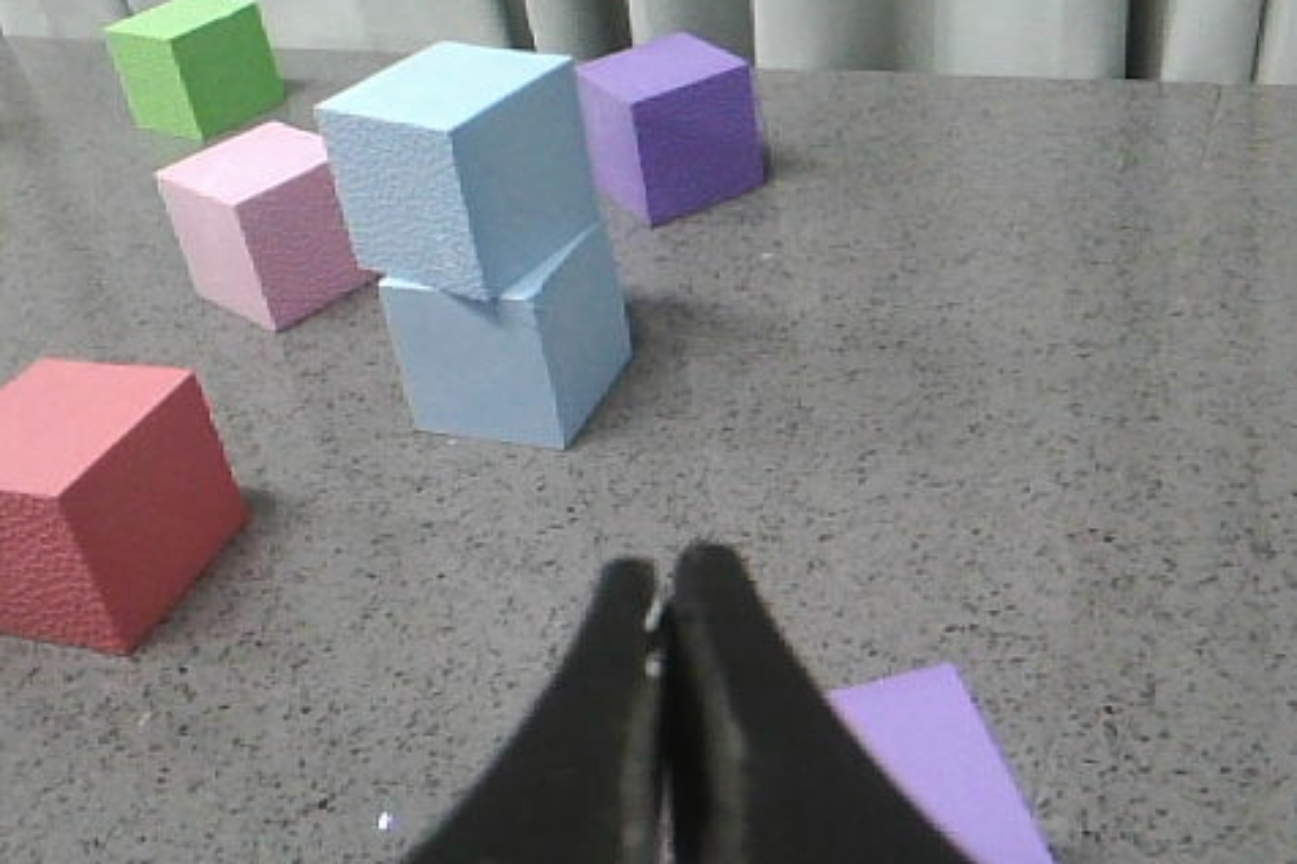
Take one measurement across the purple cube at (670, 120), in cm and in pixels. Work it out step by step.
Actual span: about 7.7 cm
Edge pixels: (646, 46), (700, 209)
Apparent span = sqrt((700 - 646)^2 + (209 - 46)^2) = 172 px
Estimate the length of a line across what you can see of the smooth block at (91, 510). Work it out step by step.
Actual span: about 8.5 cm
Edge pixels: (2, 391), (167, 612)
Apparent span = sqrt((167 - 2)^2 + (612 - 391)^2) = 276 px
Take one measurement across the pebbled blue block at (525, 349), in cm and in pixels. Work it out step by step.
Actual span: about 8.1 cm
Edge pixels: (403, 380), (625, 324)
Apparent span = sqrt((625 - 403)^2 + (380 - 324)^2) = 229 px
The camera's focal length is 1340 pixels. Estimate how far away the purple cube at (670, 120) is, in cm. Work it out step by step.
Depth = focal length * actual span / apparent span = 1340 * 7.7 / 172 = 60.0 cm
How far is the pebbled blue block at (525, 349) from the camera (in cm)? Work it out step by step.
Depth = focal length * actual span / apparent span = 1340 * 8.1 / 229 = 47.4 cm
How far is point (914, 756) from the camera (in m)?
0.256
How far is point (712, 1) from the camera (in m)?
0.773
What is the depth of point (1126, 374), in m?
0.449
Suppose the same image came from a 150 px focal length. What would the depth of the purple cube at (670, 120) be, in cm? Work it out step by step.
Depth = focal length * actual span / apparent span = 150 * 7.7 / 172 = 6.7 cm
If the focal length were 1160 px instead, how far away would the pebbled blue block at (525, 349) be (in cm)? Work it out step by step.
Depth = focal length * actual span / apparent span = 1160 * 8.1 / 229 = 41.0 cm
